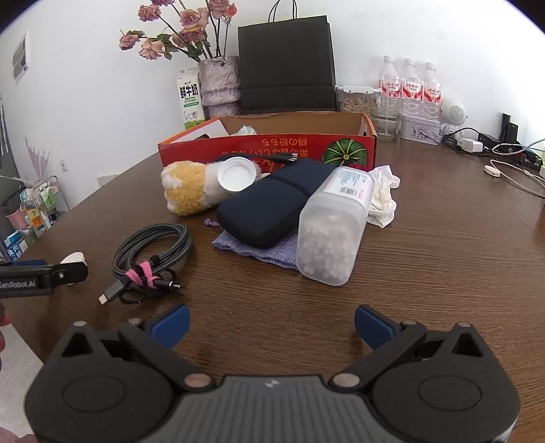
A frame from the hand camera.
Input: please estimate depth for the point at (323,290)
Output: Measured from the camera, the point at (323,290) is 7.4 in away.
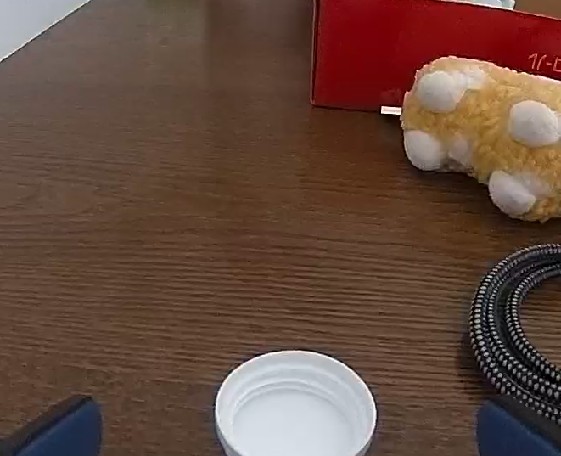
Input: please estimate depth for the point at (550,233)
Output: Measured from the camera, the point at (550,233) is 10.3 in away.
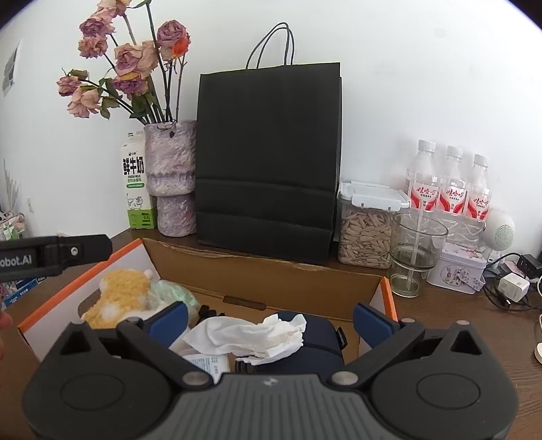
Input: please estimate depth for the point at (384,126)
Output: Measured from the camera, the point at (384,126) is 16.8 in away.
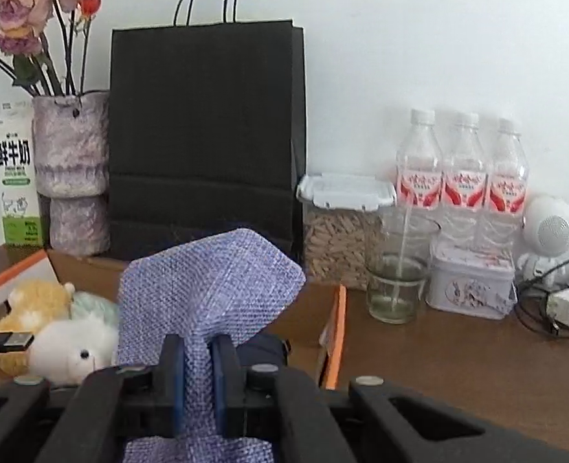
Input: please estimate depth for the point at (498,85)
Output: Measured from the camera, the point at (498,85) is 23.9 in away.
